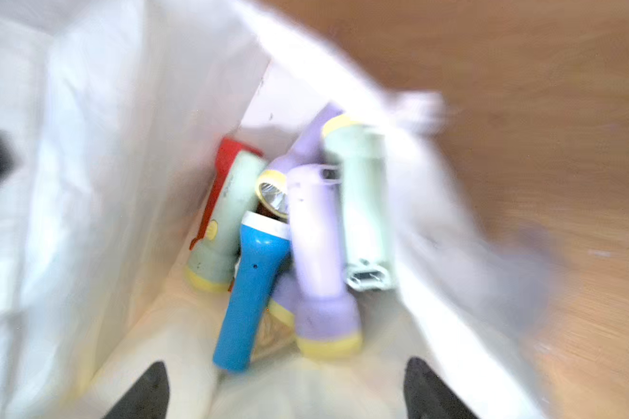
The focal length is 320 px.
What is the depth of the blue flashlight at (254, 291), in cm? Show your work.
True size ≈ 11.6 cm
Opposite edges: (237, 373), (270, 217)
Size in the image = √((270 − 237)² + (373 − 217)²) = 159 px
Distance = focal length × true size / size in the image = 320 × 11.6 / 159 = 23.3 cm
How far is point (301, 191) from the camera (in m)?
0.219
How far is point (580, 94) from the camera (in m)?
0.254
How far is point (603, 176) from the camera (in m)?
0.238
